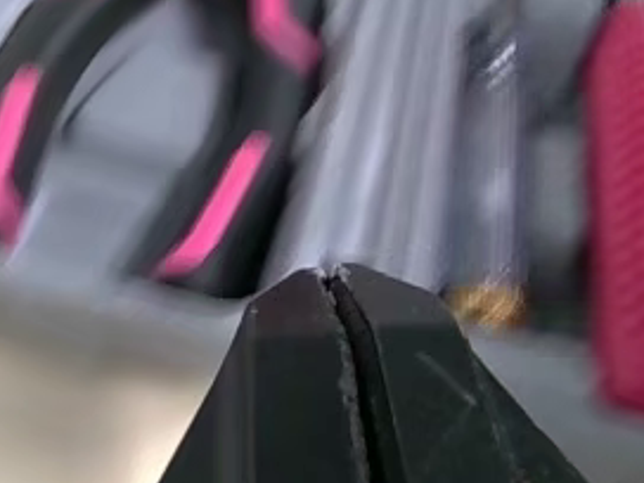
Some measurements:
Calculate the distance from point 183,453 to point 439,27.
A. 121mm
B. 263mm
A.
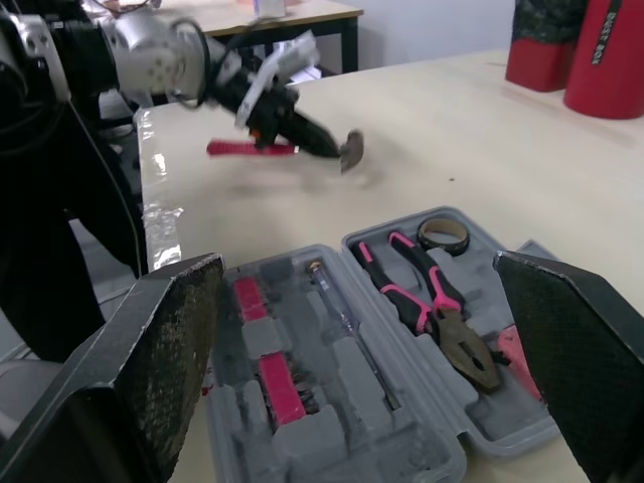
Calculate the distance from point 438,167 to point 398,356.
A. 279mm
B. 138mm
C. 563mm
A.
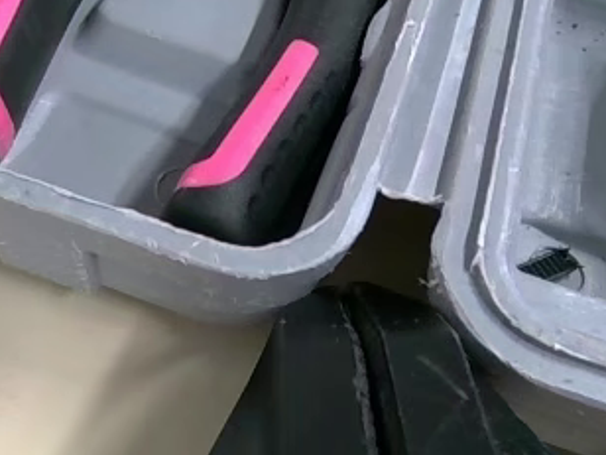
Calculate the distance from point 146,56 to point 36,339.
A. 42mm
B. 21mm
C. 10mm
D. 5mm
A.
